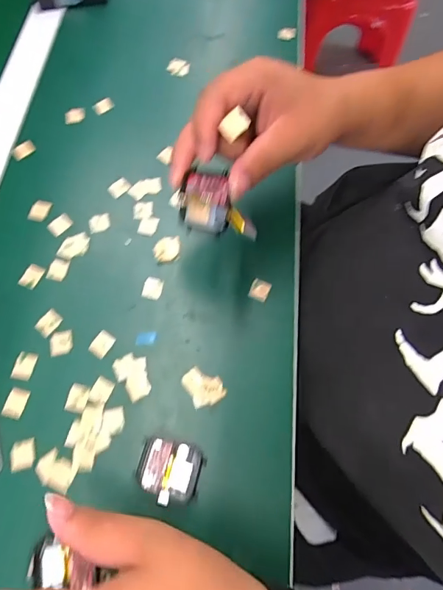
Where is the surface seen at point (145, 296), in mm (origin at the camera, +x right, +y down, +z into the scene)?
(-69, -2, 372)

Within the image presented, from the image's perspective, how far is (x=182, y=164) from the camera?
28.0 cm

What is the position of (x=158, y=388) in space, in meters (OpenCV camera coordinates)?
(-0.053, 0.072, 0.352)

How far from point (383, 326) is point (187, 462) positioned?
173mm

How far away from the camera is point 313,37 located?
105.0 cm

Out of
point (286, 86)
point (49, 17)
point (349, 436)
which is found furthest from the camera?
point (49, 17)

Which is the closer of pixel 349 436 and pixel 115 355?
pixel 349 436

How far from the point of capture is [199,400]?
0.349 m

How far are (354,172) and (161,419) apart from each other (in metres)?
0.362

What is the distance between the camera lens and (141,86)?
50.7 centimetres

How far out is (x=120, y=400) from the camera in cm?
34.6

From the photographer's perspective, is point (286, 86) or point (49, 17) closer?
point (286, 86)

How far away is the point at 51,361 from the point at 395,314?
0.266 meters

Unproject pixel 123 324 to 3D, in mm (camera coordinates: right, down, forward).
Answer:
(-86, 22, 364)

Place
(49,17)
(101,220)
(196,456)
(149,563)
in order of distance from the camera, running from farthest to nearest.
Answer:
(49,17), (101,220), (196,456), (149,563)

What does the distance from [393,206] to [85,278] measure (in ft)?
0.874

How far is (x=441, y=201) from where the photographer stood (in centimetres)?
26.6

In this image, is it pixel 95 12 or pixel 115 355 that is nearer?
pixel 115 355

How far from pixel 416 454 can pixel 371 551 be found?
0.276m

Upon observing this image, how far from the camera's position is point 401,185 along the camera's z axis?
319 mm

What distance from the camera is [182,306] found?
375mm

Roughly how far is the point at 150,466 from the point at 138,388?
57mm

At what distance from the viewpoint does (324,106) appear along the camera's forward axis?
0.949ft
